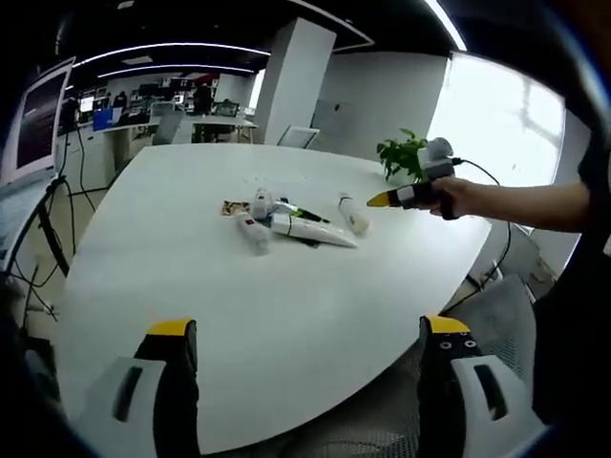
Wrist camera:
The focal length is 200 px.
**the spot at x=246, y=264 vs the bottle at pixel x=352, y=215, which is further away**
The bottle at pixel x=352, y=215 is deeper.

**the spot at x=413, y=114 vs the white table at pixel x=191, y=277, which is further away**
The spot at x=413, y=114 is deeper.

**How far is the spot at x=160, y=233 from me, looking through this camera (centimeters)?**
The spot at x=160, y=233 sits about 30.6 cm away.

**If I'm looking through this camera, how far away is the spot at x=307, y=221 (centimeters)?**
It's 41.0 cm away.

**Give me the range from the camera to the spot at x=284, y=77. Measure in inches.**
Depth: 89.7 in.

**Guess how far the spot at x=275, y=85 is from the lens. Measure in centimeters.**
It's about 231.8 cm away.

